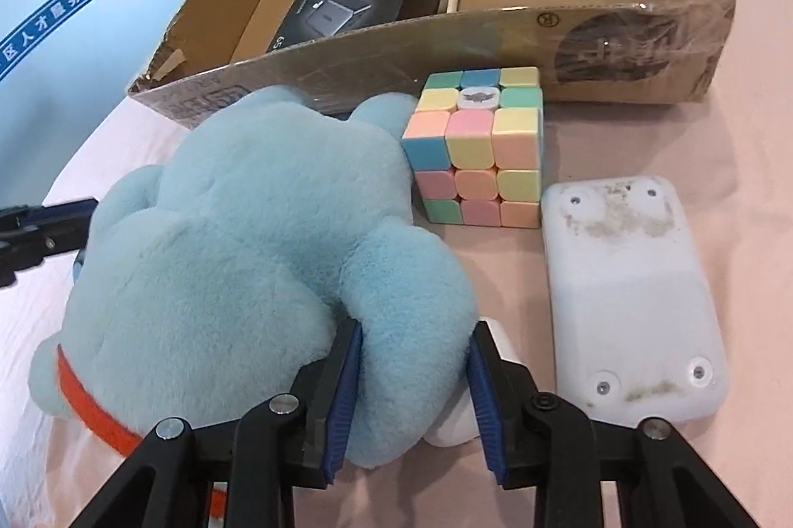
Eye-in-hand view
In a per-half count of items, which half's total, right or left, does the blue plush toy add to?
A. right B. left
B.
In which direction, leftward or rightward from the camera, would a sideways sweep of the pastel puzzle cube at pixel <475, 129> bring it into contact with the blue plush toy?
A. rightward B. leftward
B.
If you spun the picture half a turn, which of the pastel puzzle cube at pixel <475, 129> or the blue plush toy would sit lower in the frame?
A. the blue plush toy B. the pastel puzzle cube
B.
